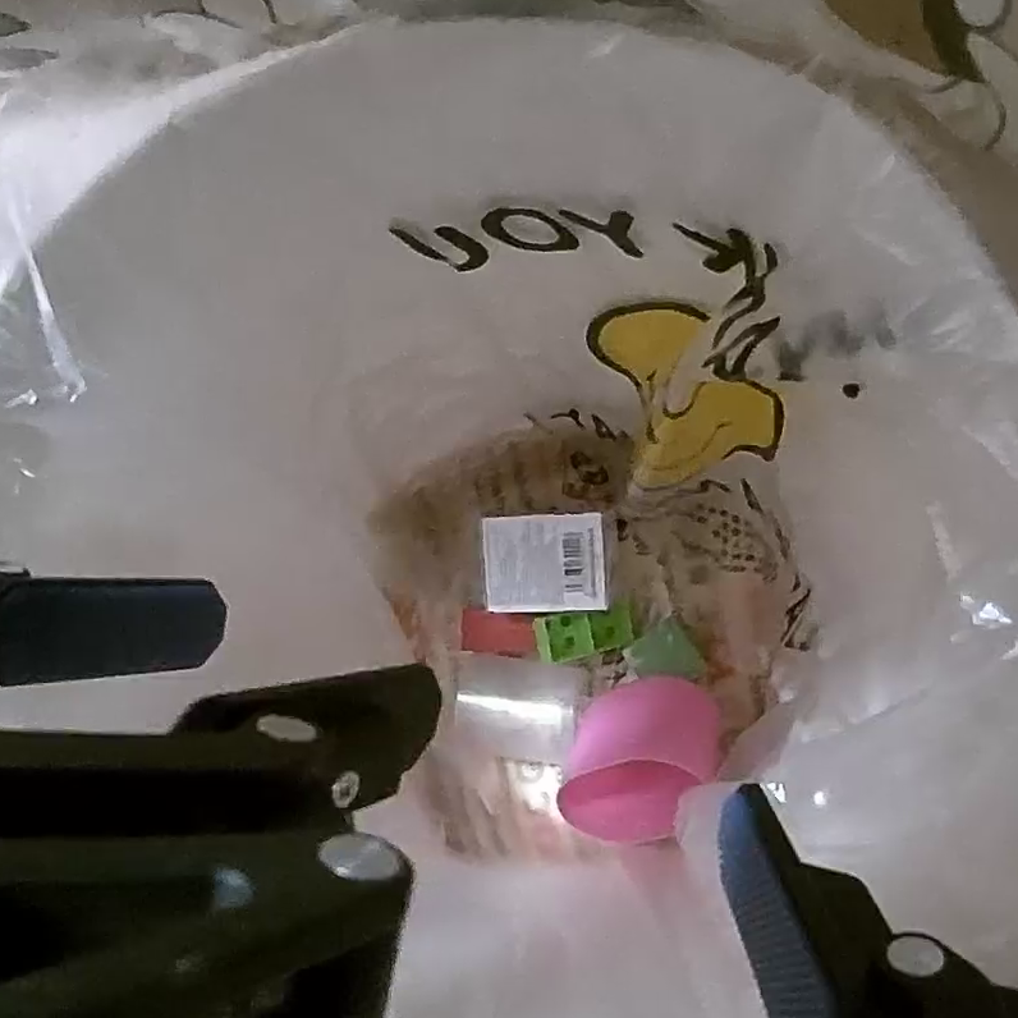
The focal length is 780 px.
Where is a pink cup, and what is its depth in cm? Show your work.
Location: (645, 746)
Endpoints: (619, 842), (666, 677)
Size in the image = √((666 - 619)² + (842 - 677)²) = 172 px
Real size ≈ 7.4 cm
Distance from the camera = focal length × real size / size in the image = 780 × 7.4 / 172 = 33.6 cm
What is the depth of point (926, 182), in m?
0.093
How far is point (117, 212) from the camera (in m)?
0.130
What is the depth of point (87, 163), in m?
0.120
